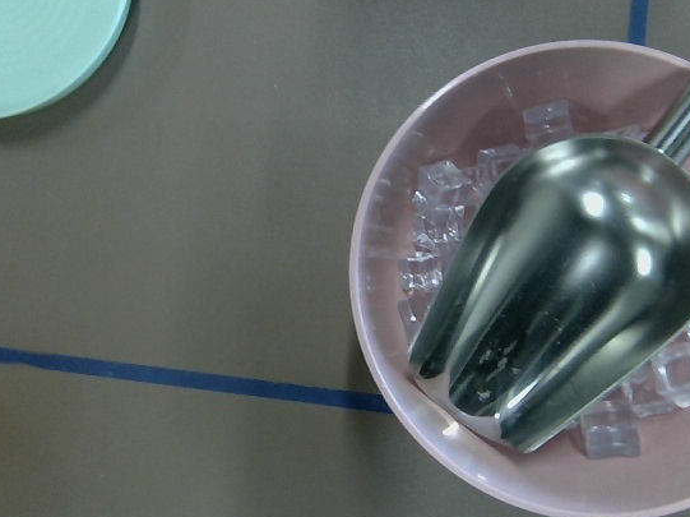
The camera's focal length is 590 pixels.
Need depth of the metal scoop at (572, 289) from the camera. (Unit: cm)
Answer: In camera coordinates, the metal scoop at (572, 289) has a depth of 25.9 cm.
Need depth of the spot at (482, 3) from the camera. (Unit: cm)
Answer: In camera coordinates, the spot at (482, 3) has a depth of 35.5 cm.
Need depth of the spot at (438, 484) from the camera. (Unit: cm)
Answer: In camera coordinates, the spot at (438, 484) has a depth of 33.8 cm.
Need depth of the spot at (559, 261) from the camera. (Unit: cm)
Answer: In camera coordinates, the spot at (559, 261) has a depth of 25.7 cm.
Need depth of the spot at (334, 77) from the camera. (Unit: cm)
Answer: In camera coordinates, the spot at (334, 77) has a depth of 36.0 cm.
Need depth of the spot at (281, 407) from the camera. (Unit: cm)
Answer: In camera coordinates, the spot at (281, 407) has a depth of 34.9 cm.
